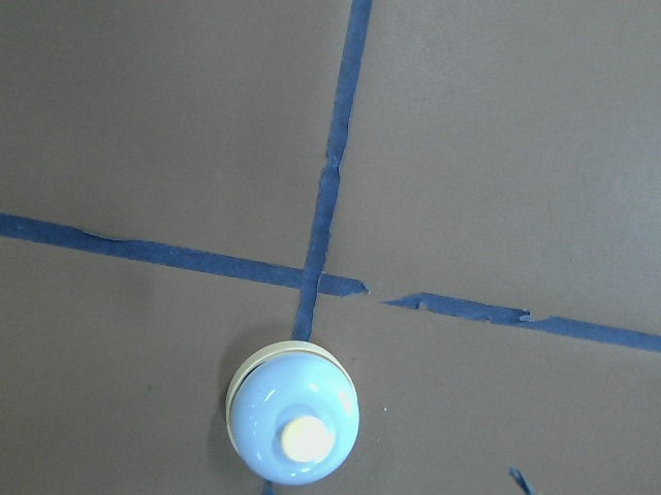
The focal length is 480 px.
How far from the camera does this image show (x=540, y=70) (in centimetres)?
26.1

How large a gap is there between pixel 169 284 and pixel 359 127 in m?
0.121

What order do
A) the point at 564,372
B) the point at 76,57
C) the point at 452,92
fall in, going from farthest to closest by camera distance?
the point at 564,372 > the point at 452,92 > the point at 76,57

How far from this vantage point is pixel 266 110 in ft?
0.767

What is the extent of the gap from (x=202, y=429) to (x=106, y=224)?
0.108 meters

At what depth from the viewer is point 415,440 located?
25.6 centimetres

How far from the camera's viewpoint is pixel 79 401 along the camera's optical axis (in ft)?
0.729

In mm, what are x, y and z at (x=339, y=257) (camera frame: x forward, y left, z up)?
(244, -4, -4)

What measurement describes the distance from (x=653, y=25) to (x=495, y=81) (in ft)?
0.353

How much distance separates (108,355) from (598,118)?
0.286 m

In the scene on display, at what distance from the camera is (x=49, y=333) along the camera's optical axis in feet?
0.718

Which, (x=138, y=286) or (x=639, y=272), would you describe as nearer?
(x=138, y=286)

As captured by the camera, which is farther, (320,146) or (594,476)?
(594,476)

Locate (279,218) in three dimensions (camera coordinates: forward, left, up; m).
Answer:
(0.237, 0.026, 0.016)

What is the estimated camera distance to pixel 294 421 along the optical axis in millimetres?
198

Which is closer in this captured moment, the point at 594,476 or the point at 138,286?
the point at 138,286

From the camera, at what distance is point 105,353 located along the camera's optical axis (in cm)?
22.4

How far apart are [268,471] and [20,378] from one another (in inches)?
4.74

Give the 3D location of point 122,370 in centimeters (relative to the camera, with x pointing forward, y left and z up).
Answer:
(22.6, 9.8, -5.7)

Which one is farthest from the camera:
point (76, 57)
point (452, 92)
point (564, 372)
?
point (564, 372)

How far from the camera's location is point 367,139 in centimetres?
24.4

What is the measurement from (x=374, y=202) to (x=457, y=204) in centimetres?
4.6

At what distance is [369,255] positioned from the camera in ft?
0.810
